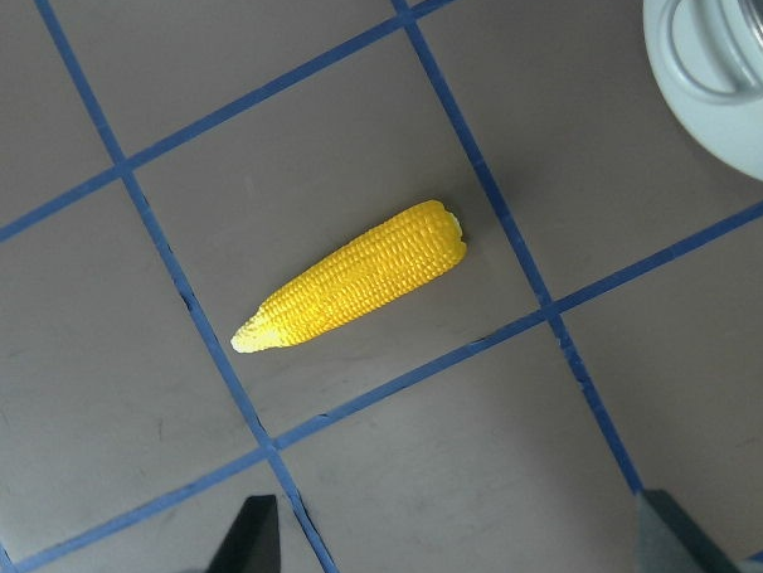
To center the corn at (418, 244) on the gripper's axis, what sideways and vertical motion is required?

Left: 4 mm; up: 68 mm

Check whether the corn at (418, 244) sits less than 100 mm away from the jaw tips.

No

